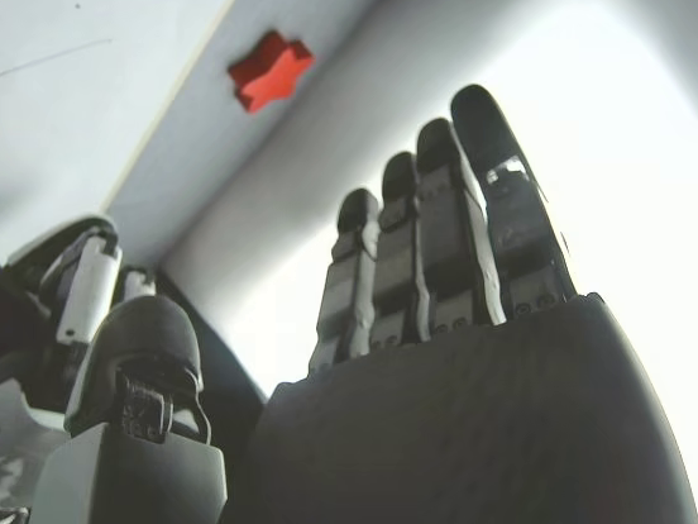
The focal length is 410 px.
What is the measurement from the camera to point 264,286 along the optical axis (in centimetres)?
47.8

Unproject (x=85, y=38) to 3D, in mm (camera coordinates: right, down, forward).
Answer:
(-105, -89, 172)

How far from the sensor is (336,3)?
29.9cm

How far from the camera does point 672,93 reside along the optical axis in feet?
0.988

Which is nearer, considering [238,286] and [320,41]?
[320,41]

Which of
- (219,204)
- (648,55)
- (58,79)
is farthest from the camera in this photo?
(219,204)

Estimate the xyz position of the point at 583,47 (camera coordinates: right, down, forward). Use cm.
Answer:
(17.4, -16.0, 30.9)

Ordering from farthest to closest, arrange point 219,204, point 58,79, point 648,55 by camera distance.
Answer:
1. point 219,204
2. point 648,55
3. point 58,79

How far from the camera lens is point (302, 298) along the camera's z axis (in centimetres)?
46.4

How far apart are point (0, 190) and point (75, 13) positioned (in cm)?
10.4

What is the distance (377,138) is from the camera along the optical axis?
374 mm

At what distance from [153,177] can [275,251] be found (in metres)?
0.162

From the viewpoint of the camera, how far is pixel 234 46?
0.252 m

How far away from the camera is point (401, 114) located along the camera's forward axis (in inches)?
14.19

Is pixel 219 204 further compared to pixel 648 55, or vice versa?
pixel 219 204

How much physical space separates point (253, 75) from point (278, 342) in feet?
1.039

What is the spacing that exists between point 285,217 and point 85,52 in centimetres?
26.5

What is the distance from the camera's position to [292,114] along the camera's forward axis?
1.284 feet

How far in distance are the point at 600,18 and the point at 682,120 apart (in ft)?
0.322

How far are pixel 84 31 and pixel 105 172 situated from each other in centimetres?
11.2

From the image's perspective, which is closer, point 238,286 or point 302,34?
point 302,34

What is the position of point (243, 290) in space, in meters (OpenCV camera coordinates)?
(-0.123, 0.034, 0.491)

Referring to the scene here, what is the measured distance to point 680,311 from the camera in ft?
1.148
